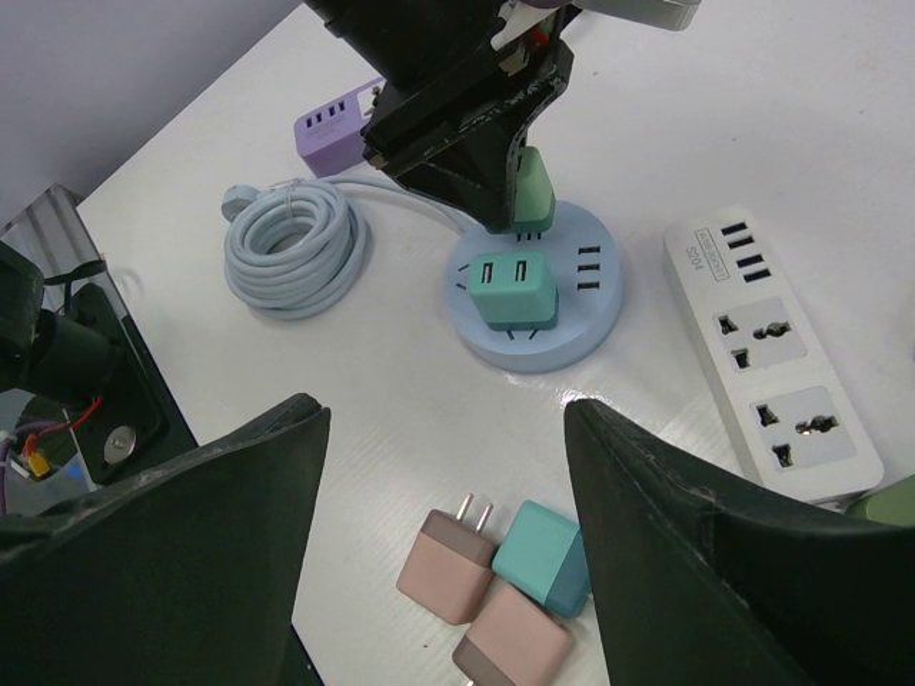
- Find x, y, z, in cm, such that the pale green cube-shaped plastic plug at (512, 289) is at the fingertip point plus (x, y, z) along the camera axes x right, y down, z forward.
= 3.2, -4.3, 13.1
- In cm, how far is the white power strip from the fingertips along x, y and z, given camera axes x right, y down, z forward? Positive values mean it lies in that axis's positive direction from the fingertips.
= 15.7, 2.5, 10.0
